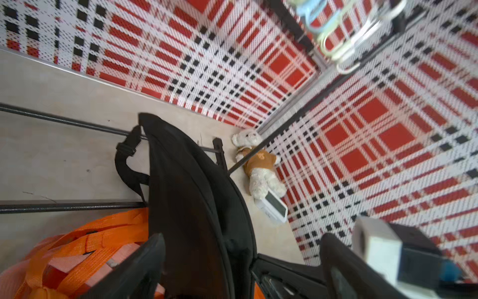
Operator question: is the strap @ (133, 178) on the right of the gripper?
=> No
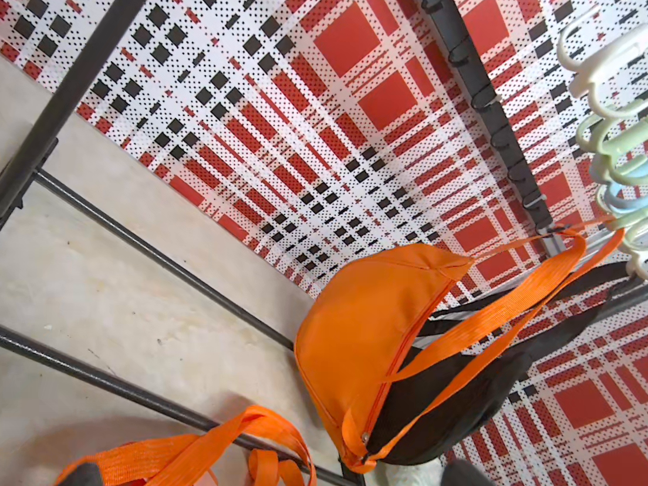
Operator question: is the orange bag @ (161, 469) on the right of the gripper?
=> No
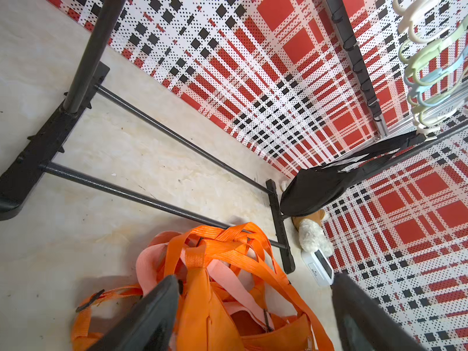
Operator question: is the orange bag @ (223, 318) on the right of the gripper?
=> No
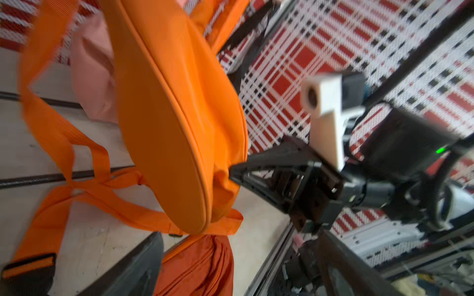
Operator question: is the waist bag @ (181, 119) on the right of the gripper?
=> No
